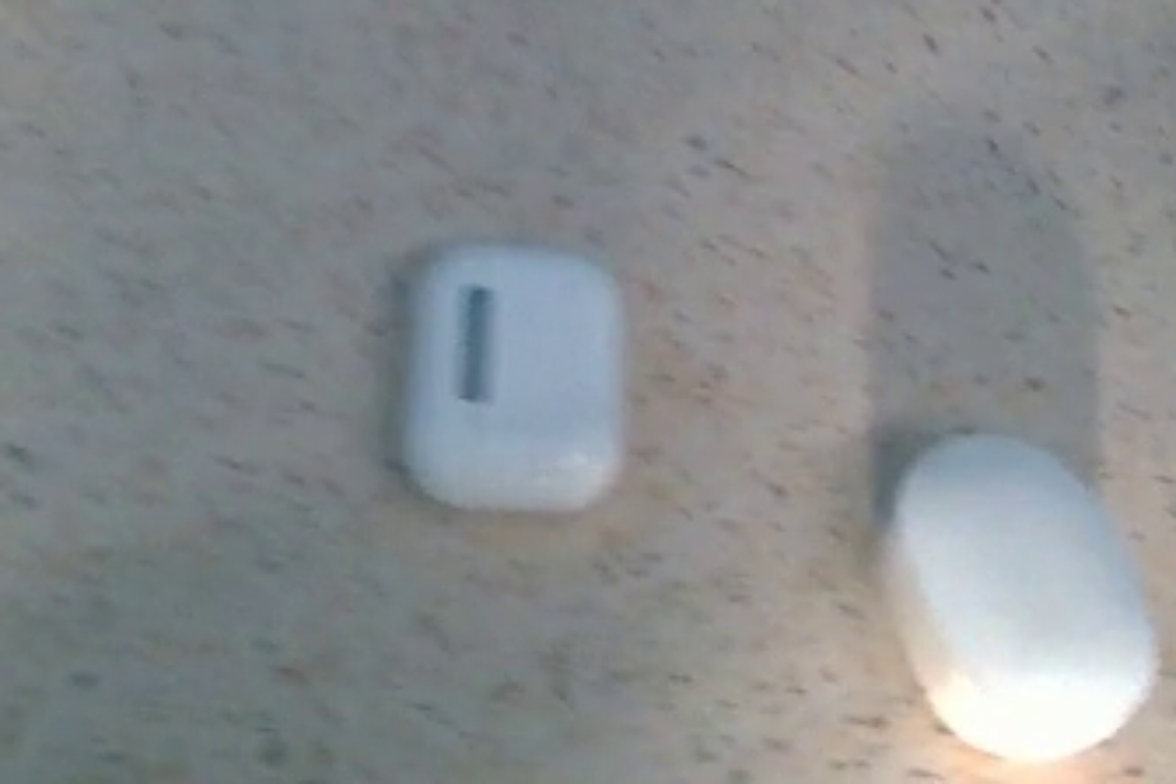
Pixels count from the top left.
Width across the squarish white case seen at (x=512, y=376), please.
Options: 4.3cm | 6.6cm
Answer: 4.3cm
Measure the width of the oval white case seen at (x=1016, y=593) from the image.
Options: 1.7cm | 2.7cm | 1.0cm | 4.4cm
Answer: 4.4cm
